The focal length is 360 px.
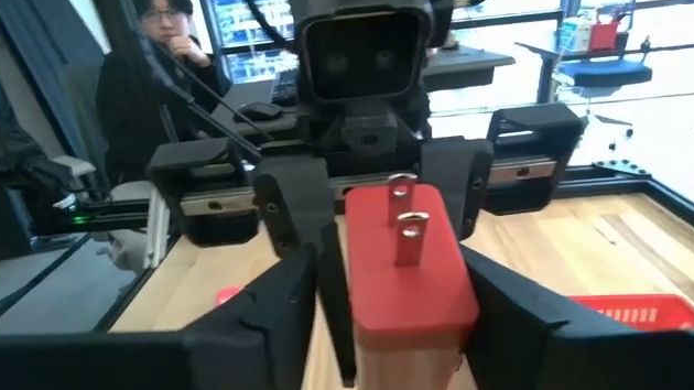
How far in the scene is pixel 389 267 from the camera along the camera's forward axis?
0.09 metres

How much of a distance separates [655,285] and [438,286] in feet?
1.47

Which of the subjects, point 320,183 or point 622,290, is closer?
point 320,183

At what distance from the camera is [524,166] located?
0.537 feet

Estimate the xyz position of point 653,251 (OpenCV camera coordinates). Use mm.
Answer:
(379, 70, 431)

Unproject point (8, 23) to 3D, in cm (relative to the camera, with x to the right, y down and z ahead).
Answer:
(-178.9, -90.3, 188.3)

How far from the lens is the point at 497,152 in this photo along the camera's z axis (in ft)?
0.55

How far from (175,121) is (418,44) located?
0.48 m

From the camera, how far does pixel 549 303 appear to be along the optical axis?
6.7 cm

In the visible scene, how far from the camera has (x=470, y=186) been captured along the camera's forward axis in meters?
0.15

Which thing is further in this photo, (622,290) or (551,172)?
(622,290)

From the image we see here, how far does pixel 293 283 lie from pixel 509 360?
0.05m

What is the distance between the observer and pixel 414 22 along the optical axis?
0.14 m

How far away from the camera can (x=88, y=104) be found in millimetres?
1438

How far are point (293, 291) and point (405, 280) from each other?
26mm

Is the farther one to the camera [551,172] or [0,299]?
[0,299]

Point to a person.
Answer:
(169, 62)

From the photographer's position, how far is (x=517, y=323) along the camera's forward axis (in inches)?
2.62
